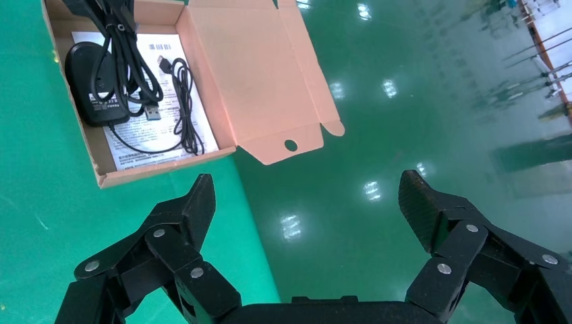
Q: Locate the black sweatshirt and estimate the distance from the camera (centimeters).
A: I can't find the black sweatshirt in this picture.
